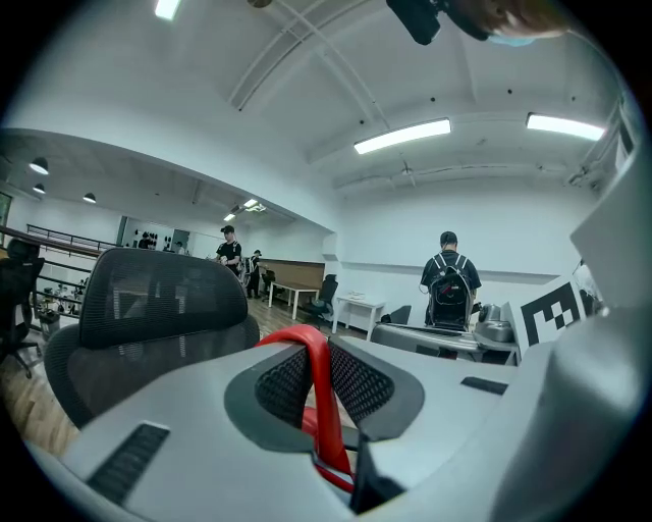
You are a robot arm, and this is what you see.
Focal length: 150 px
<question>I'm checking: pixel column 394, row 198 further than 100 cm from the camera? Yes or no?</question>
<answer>Yes.</answer>
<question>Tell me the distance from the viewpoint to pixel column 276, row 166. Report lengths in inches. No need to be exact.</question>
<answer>89 in.</answer>
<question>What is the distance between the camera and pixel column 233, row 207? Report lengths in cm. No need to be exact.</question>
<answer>Around 491 cm.</answer>
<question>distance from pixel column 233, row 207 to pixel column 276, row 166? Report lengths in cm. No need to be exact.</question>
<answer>About 362 cm apart.</answer>
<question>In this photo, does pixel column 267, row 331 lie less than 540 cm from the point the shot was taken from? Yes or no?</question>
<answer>Yes.</answer>
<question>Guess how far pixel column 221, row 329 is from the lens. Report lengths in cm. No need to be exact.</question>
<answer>34 cm from the camera.</answer>
